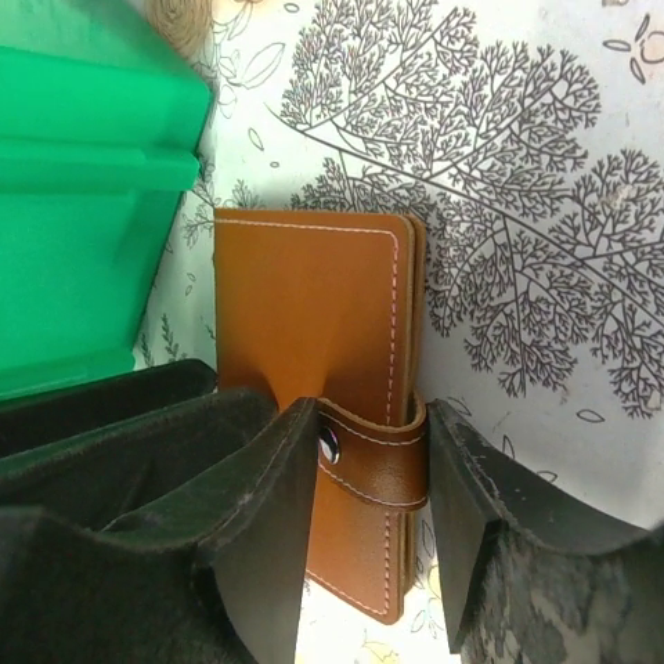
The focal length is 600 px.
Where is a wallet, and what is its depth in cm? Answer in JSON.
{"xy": [320, 270], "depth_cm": 14.9}
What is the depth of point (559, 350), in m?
0.13
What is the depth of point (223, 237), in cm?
17.1
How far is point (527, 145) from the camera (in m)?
0.13
